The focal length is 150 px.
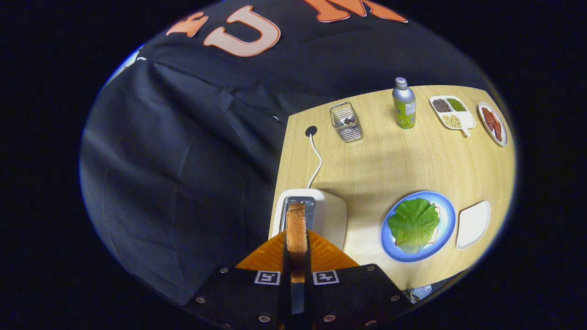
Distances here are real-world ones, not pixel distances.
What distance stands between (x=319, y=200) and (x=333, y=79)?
24.61 inches

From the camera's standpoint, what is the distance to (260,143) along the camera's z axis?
900 millimetres

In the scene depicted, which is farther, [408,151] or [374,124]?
[374,124]

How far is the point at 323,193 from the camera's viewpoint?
29.2cm

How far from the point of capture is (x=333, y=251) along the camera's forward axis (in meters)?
0.096

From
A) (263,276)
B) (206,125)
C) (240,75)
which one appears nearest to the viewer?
(263,276)

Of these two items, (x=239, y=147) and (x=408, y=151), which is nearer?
(x=408, y=151)

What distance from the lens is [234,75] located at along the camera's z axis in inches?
22.61

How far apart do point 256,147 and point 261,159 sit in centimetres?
9.2

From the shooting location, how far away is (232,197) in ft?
2.440

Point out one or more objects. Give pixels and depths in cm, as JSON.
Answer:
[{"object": "white toaster", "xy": [321, 215], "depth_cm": 27.2}, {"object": "round black grommet", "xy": [311, 131], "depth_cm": 60.6}]

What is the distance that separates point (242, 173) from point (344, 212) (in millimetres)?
641

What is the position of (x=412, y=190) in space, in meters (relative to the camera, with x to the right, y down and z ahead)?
(0.301, 0.060, 0.311)

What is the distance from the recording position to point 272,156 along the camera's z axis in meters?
0.963

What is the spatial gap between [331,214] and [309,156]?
12.32 inches

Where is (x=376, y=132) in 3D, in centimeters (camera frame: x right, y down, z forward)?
(25.8, -14.6, 43.1)

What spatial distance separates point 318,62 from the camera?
0.450 metres

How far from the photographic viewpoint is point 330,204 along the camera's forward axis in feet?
0.987
